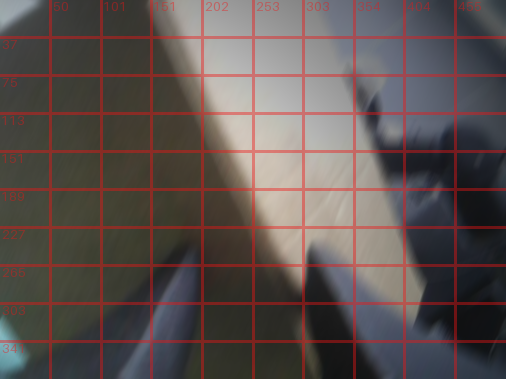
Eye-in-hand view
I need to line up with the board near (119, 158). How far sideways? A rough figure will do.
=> 0.04 m left
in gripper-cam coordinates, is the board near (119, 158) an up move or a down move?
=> up
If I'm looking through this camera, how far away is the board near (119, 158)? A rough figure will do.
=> approximately 0.11 m
